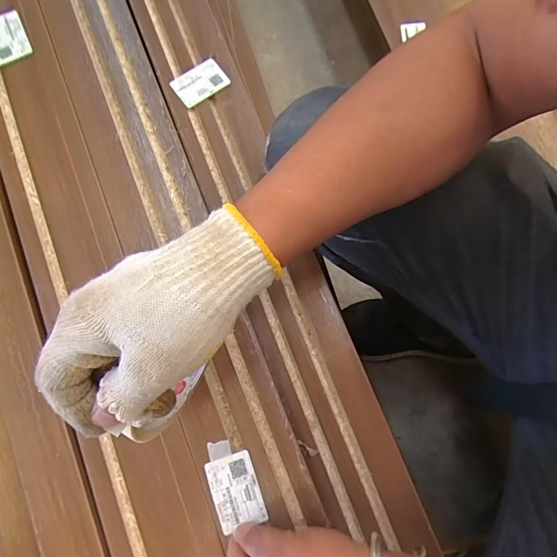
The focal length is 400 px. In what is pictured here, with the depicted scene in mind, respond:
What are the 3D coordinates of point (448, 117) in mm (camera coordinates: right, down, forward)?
(109, -103, 256)

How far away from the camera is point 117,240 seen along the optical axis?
39.3 centimetres

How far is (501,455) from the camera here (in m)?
0.632

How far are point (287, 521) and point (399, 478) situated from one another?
0.118m

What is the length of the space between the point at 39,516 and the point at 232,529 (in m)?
0.169

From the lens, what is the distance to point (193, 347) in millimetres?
208

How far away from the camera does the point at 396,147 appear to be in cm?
25.6

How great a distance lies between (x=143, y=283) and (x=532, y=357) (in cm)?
36.0

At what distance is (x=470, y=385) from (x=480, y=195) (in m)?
0.431

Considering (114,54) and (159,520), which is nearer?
(159,520)

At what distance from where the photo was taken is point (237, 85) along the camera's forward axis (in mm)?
466

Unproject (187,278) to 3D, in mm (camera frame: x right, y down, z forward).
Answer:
(-46, 0, 206)

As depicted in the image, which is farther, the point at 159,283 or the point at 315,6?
the point at 315,6

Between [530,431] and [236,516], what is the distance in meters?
0.279

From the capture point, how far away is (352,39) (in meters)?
0.787

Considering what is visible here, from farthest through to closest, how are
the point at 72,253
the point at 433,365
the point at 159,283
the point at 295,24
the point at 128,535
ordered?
the point at 295,24 → the point at 433,365 → the point at 72,253 → the point at 128,535 → the point at 159,283

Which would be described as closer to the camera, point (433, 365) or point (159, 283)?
point (159, 283)

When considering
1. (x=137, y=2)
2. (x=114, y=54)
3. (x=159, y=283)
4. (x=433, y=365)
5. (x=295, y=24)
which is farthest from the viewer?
(x=295, y=24)

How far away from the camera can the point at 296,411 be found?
39.6 centimetres

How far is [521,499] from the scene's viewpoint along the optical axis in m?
0.359

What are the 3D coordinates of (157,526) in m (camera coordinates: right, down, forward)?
(-0.105, 0.216, 0.349)

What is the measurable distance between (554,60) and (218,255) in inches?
8.83

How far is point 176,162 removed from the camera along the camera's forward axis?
406 millimetres
